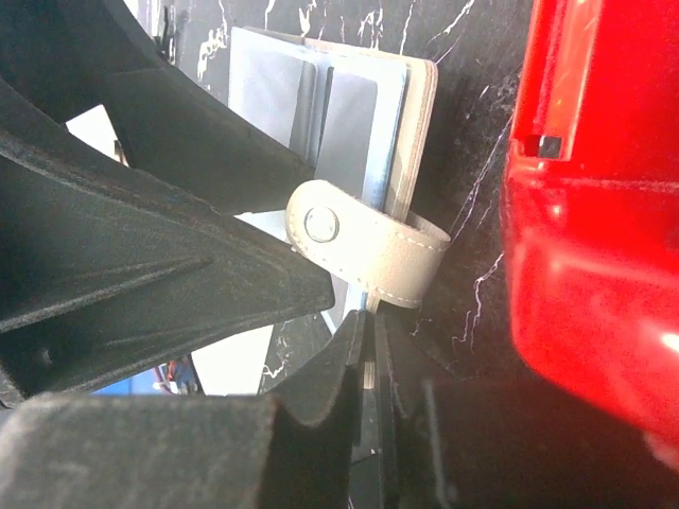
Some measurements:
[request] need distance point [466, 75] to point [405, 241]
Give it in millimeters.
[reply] 54 millimetres.
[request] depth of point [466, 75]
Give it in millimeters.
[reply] 131 millimetres.
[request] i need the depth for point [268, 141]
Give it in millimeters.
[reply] 187 millimetres.
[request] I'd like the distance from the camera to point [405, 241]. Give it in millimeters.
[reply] 116 millimetres.
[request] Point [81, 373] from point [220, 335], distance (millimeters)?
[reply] 36 millimetres.
